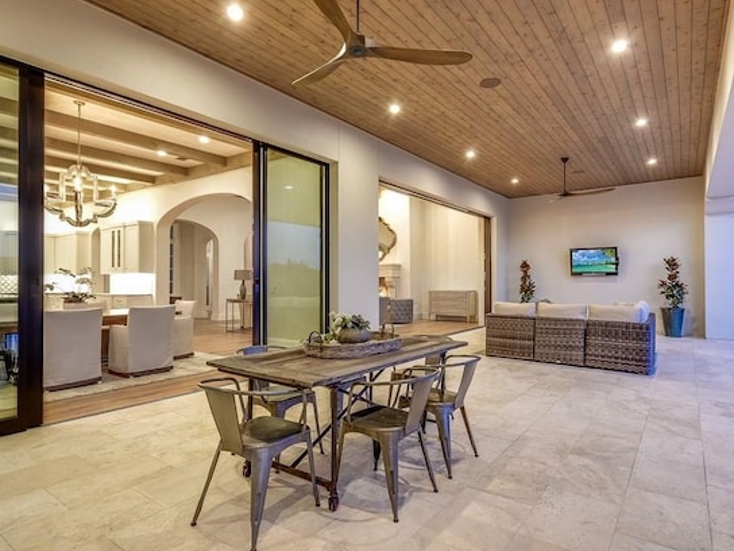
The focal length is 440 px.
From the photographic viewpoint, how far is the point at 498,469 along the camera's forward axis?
8.99ft

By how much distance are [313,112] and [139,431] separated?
157 inches

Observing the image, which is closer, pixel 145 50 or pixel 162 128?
pixel 145 50

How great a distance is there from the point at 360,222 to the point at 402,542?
466 cm

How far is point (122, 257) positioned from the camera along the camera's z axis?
357 inches

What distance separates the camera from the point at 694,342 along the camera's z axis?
7.82 metres

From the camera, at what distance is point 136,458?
9.85ft

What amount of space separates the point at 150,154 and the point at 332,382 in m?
6.78

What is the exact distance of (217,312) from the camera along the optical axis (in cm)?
1219

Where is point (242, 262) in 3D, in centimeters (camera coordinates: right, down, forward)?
(-322, -34, 1161)

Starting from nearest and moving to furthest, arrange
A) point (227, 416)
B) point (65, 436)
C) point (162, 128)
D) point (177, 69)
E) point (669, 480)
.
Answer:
point (227, 416)
point (669, 480)
point (65, 436)
point (177, 69)
point (162, 128)

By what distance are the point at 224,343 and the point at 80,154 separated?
3.73 meters

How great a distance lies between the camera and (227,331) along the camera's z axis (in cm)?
978

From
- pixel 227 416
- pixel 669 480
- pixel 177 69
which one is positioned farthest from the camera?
pixel 177 69

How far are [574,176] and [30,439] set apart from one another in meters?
9.31

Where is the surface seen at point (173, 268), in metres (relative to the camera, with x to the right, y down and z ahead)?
(-5.37, -0.22, 12.56)

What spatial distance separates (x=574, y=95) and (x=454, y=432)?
13.3 ft

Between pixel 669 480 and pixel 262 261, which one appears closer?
pixel 669 480

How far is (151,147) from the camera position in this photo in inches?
262

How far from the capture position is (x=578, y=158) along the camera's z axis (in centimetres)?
762

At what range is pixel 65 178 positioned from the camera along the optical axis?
6.43 meters

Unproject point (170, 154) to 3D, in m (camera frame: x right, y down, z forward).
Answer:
(-3.16, -1.96, 7.26)

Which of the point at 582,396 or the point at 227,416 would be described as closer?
the point at 227,416
